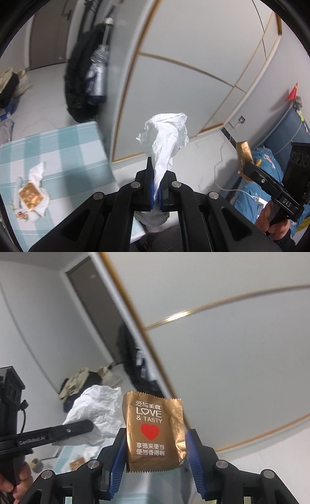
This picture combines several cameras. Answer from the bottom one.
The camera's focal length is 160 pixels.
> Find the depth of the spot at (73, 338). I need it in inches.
The spot at (73, 338) sits about 80.8 inches away.
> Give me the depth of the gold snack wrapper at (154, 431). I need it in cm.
Close to 11.4 centimeters.
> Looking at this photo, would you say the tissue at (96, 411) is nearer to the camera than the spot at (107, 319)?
yes
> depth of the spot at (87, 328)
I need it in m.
About 2.479 meters.
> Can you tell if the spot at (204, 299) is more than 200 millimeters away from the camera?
yes
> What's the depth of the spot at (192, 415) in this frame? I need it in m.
Its depth is about 0.526 meters.
